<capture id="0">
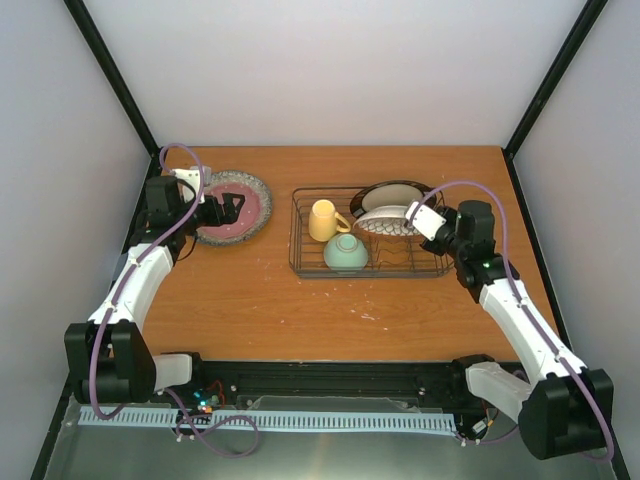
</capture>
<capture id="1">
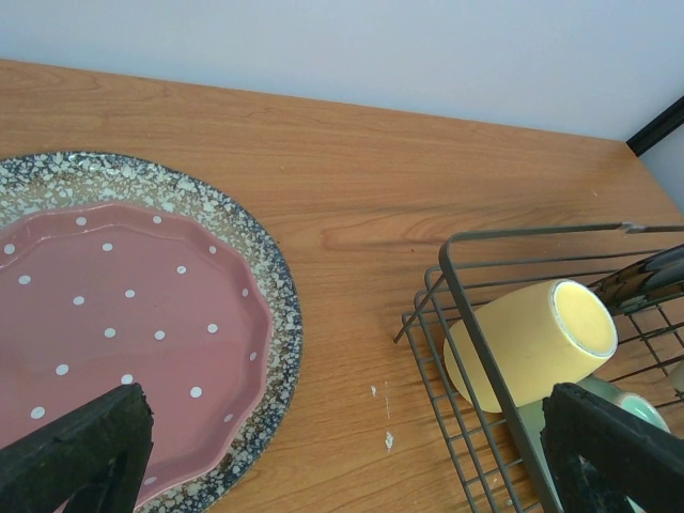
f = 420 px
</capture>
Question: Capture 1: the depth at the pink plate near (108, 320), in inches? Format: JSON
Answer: {"estimate_in": 10.5}

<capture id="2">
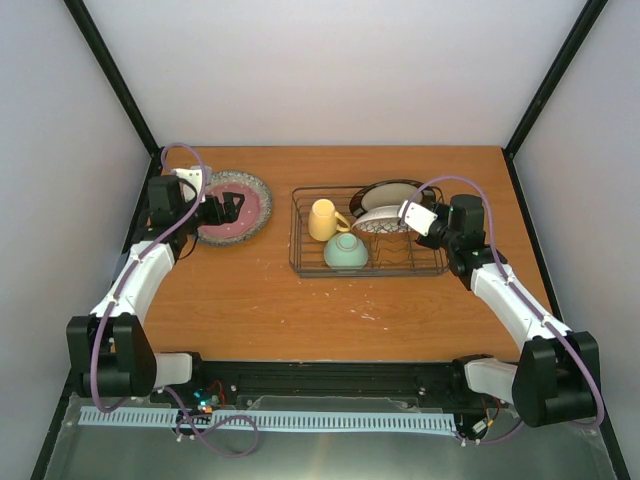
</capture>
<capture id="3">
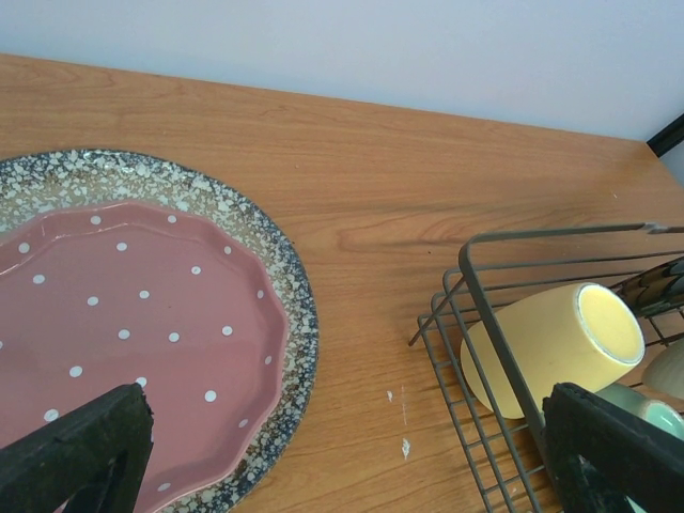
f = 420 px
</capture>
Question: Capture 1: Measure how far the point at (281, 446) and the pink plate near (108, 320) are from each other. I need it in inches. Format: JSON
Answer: {"estimate_in": 5.6}

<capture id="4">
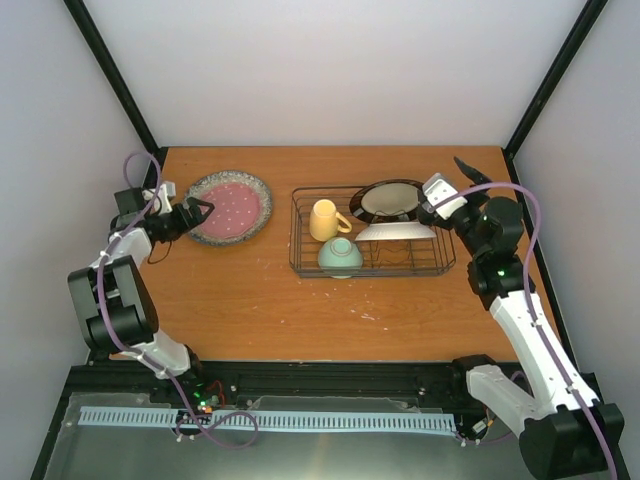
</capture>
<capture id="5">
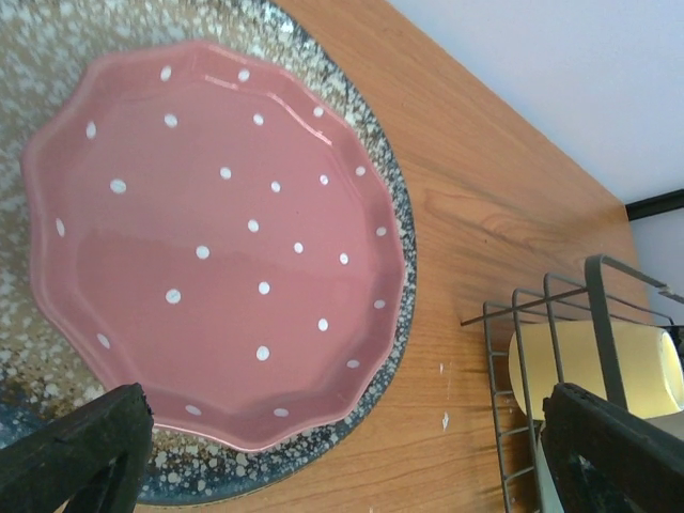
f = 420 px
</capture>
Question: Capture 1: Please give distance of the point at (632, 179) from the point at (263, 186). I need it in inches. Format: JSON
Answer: {"estimate_in": 26.1}

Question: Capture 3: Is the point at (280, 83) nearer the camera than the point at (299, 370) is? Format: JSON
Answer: {"estimate": false}

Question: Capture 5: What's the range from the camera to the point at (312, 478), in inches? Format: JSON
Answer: {"estimate_in": 8.9}

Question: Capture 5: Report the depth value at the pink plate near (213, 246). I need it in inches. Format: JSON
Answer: {"estimate_in": 7.8}

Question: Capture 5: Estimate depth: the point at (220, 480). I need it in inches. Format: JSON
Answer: {"estimate_in": 6.8}

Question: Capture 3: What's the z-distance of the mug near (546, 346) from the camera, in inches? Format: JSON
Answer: {"estimate_in": 10.7}

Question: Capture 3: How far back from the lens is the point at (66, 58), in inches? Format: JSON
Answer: {"estimate_in": 15.2}

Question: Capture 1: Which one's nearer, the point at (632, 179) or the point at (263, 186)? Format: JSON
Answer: {"estimate": "point at (263, 186)"}

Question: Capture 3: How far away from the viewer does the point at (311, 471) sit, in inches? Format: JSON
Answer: {"estimate_in": 10.8}

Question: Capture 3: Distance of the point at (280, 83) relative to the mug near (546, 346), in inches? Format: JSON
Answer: {"estimate_in": 15.0}

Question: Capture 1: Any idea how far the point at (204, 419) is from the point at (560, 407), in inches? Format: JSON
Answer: {"estimate_in": 8.8}

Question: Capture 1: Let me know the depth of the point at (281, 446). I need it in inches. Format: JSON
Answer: {"estimate_in": 11.2}

